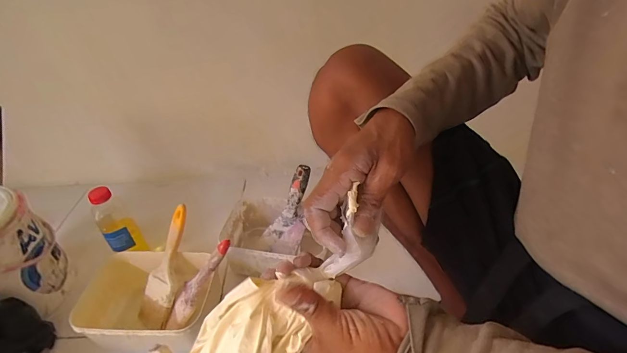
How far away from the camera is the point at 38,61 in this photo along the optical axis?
22.02 inches

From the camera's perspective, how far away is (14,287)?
52.6cm

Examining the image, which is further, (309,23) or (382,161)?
(309,23)

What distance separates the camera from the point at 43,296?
1.876 ft

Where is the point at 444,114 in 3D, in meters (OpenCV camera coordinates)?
(0.132, -0.063, 0.336)

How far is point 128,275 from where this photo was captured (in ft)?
2.004

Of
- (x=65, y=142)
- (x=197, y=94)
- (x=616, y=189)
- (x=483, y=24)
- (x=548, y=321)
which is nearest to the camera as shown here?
(x=616, y=189)

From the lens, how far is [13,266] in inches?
20.36

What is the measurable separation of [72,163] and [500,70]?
91.8 cm

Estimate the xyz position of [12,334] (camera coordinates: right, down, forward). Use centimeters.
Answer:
(-44.7, 23.5, 49.4)

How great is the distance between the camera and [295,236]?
0.637 m

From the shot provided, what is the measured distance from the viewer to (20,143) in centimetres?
72.8

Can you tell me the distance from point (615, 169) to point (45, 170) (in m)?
1.035

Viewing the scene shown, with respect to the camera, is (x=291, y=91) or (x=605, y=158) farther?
(x=291, y=91)

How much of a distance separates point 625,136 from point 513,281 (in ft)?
0.617

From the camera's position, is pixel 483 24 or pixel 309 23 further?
pixel 309 23

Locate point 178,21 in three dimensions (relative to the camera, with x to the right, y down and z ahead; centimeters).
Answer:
(-19.1, -21.9, 47.1)

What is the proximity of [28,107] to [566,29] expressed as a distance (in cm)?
85.1

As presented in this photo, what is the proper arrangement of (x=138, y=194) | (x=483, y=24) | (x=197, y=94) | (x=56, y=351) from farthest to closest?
(x=138, y=194)
(x=197, y=94)
(x=56, y=351)
(x=483, y=24)

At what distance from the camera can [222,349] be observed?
0.921 feet

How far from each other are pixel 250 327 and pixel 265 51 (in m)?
0.494

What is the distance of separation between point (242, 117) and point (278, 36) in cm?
23.7

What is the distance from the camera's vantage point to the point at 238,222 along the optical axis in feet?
2.174
